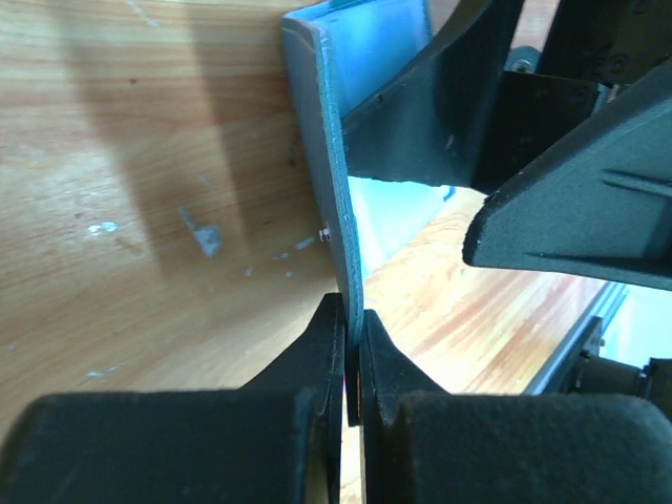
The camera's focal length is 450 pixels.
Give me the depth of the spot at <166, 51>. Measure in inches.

4.9 inches from the camera.

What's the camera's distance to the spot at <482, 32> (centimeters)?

15.9 centimeters, roughly.

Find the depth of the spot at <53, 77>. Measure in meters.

0.107 meters from the camera.

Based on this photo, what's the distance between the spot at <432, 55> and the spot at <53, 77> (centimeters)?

Roughly 11.3 centimeters.

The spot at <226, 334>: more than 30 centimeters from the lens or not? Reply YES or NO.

NO

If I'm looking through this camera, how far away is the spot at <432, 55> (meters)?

Around 0.155 meters.

